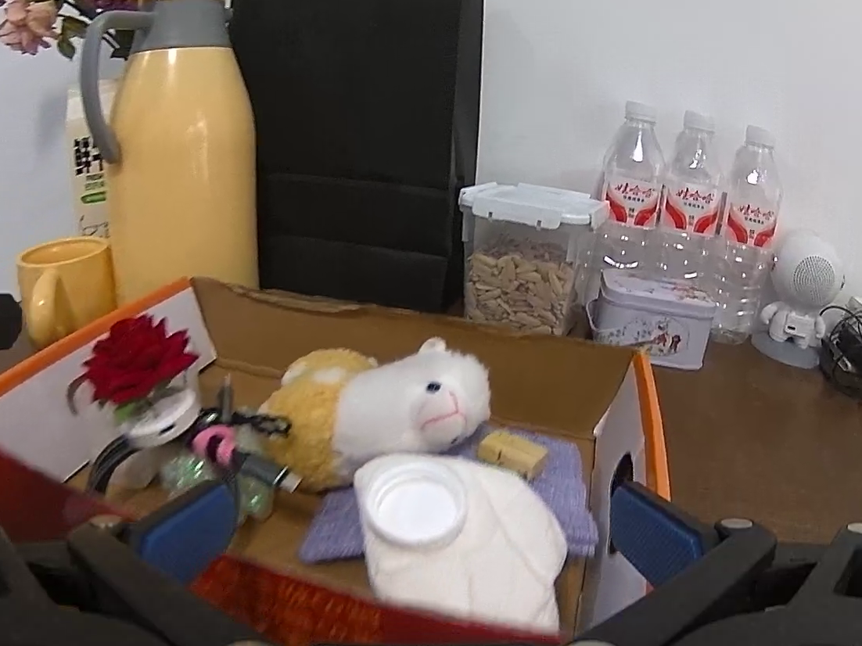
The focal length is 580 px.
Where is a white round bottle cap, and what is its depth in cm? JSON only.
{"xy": [415, 499], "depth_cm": 22.6}
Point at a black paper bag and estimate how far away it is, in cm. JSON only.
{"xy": [359, 71], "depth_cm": 48.2}
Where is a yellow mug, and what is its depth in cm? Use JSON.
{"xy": [63, 276], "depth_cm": 42.4}
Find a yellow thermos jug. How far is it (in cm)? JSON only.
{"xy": [177, 149], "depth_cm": 41.1}
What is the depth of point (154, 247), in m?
0.436
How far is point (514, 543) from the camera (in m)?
0.217
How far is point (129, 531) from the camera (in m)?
0.094
